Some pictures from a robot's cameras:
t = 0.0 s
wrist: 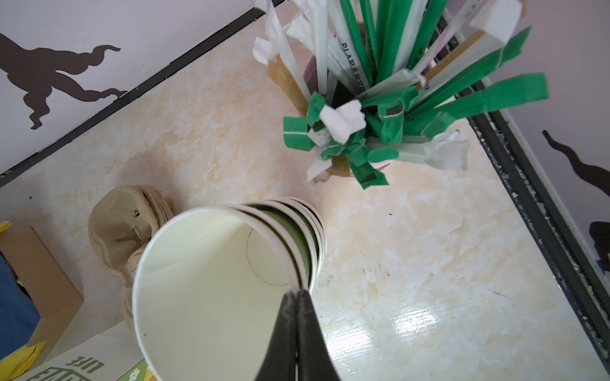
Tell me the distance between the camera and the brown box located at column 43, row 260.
15.8 inches.
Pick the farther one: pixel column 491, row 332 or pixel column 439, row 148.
Pixel column 491, row 332.
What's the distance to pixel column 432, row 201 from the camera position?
11.4 inches.
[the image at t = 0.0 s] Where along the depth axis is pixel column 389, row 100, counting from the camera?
5.1 inches.
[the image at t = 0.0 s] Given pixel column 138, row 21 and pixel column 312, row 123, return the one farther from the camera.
Pixel column 138, row 21.
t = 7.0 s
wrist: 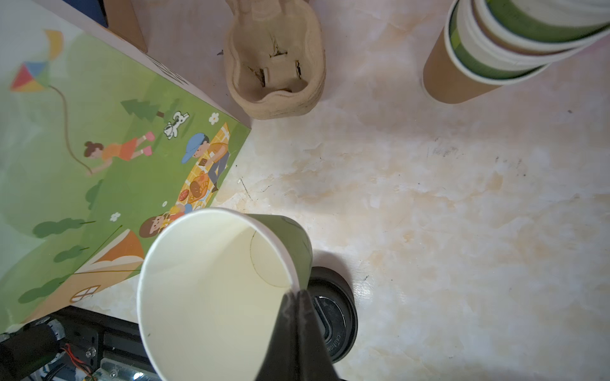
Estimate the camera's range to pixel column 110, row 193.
6.8 inches.
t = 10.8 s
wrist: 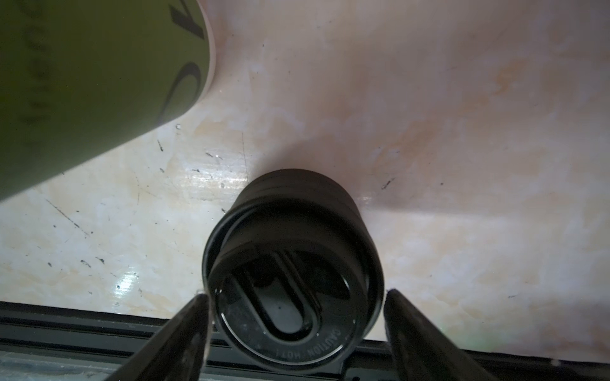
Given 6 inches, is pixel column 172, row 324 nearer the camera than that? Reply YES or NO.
YES.
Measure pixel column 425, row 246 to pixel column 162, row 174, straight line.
6.9 inches.
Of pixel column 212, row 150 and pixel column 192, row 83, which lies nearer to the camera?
Pixel column 192, row 83.
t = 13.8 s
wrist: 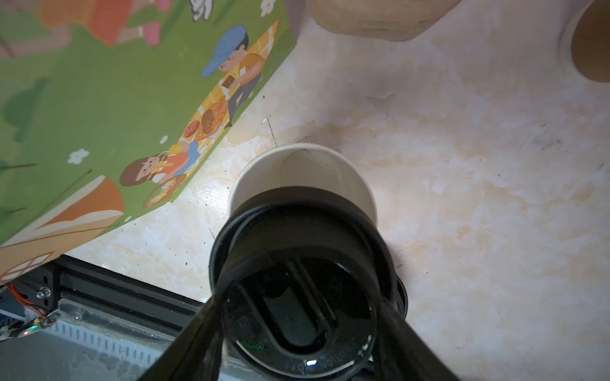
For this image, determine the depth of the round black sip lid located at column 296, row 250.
2.9 inches.
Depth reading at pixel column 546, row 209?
8.5 inches.
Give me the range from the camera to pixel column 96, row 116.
3.6 inches.
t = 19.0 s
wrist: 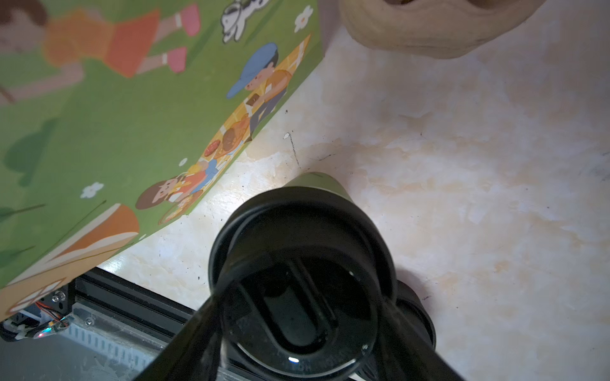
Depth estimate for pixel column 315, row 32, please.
5.4 inches.
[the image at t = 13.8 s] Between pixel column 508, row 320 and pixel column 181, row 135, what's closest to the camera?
Pixel column 181, row 135.
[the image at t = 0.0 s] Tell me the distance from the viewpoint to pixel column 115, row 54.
14.6 inches.
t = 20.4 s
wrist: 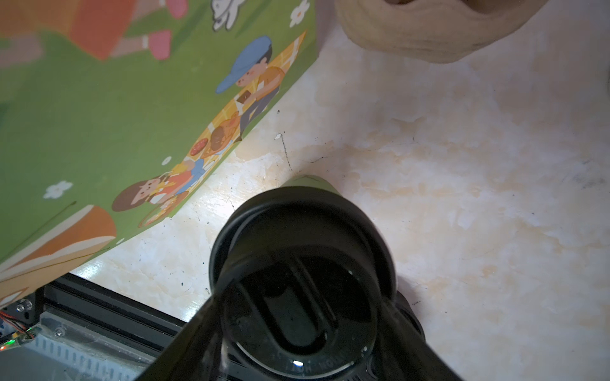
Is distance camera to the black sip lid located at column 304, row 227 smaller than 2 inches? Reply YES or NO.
NO.
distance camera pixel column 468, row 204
7.8 inches.
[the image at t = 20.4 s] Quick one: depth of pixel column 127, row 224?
5.9 inches.
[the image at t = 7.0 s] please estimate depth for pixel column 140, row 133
6.7 inches.
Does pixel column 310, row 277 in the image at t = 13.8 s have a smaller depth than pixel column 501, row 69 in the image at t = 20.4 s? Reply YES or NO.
YES.
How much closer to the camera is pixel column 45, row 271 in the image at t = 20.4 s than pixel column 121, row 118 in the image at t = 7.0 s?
1.4 inches.
